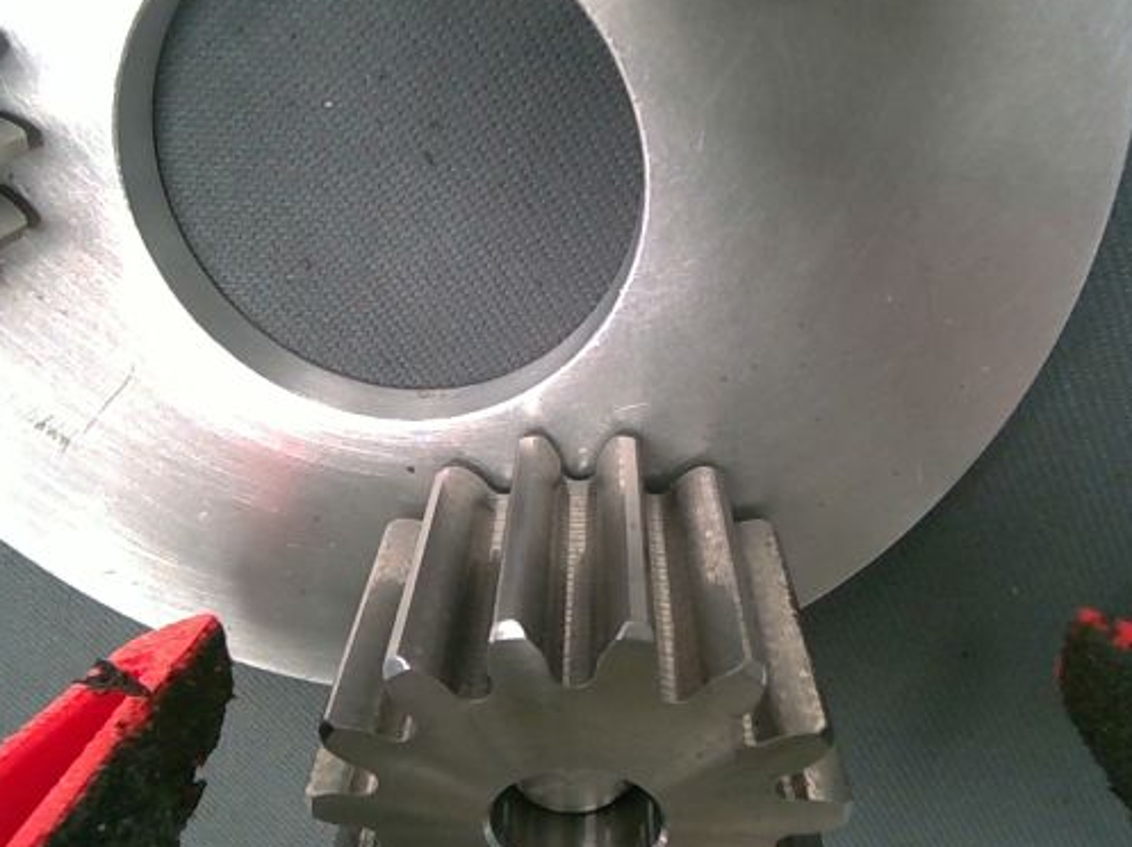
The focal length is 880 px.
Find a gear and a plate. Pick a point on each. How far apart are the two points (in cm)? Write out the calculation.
Gear: pixel (581, 750), depth ≈ 7.5 cm
Plate: pixel (903, 288), depth ≈ 8.5 cm
Difference across the image ≈ 5.2 cm
Depth difference = 8.5 - 7.5 = 1.0 cm
Straight-line distance = √(difference across the image² + depth difference²) = √(5.2² + 1.0²) = 5.3 cm
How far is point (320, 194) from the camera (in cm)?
8.9
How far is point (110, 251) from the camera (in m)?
0.087
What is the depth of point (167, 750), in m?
0.080
